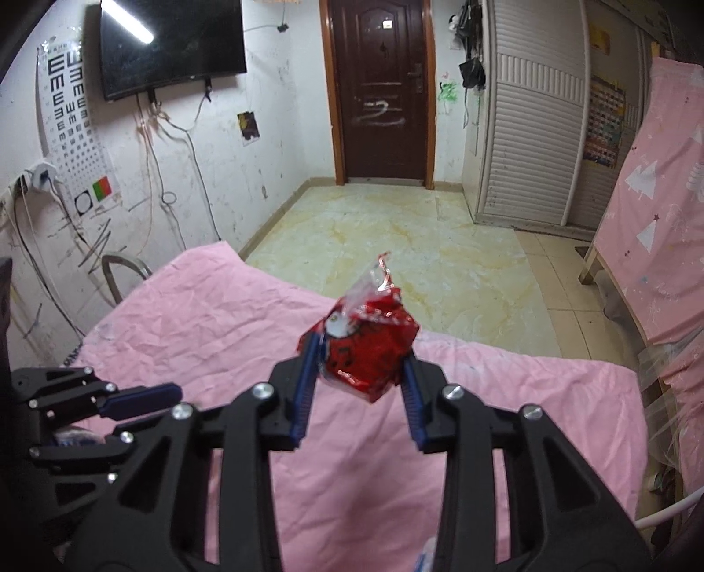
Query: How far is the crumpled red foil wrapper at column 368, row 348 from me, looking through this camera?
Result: Estimated at 0.10 meters.
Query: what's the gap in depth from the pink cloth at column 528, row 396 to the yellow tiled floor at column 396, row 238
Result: My estimate is 1.56 meters.
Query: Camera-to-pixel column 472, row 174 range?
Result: It's 1.79 meters away.
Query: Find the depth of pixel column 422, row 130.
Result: Estimated at 2.01 meters.
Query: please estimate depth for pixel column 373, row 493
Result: Somewhere near 0.12 meters.
